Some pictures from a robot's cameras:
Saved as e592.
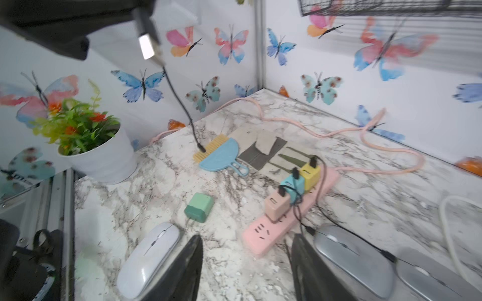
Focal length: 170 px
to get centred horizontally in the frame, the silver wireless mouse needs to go left.
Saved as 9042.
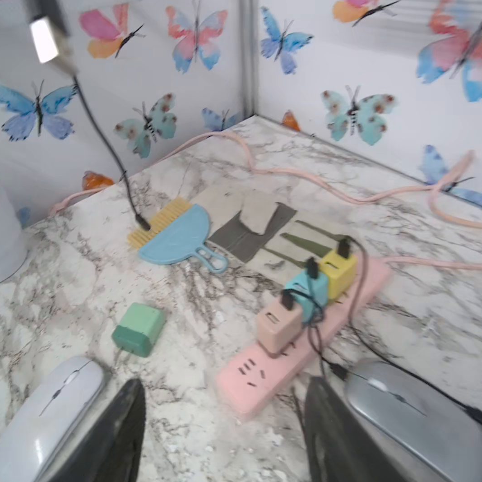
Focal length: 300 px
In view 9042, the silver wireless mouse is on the right.
